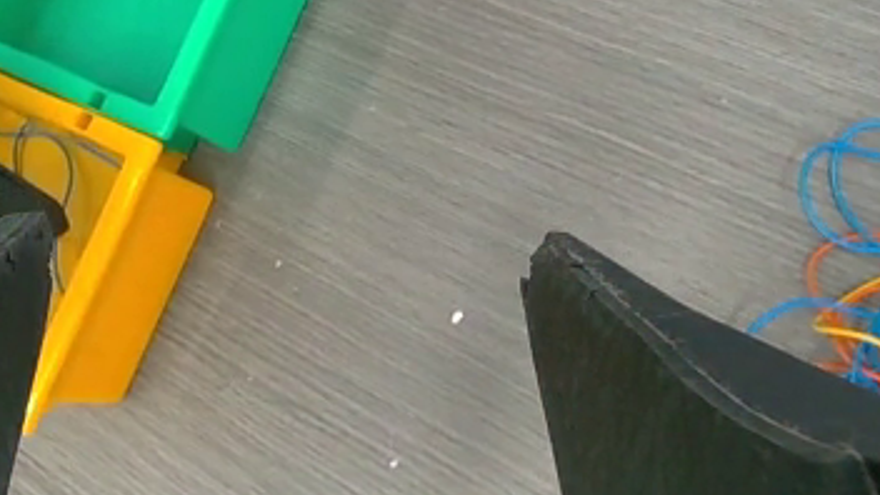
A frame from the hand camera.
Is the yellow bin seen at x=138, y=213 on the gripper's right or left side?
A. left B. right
A
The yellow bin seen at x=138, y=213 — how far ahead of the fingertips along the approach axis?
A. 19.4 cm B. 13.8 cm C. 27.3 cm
B
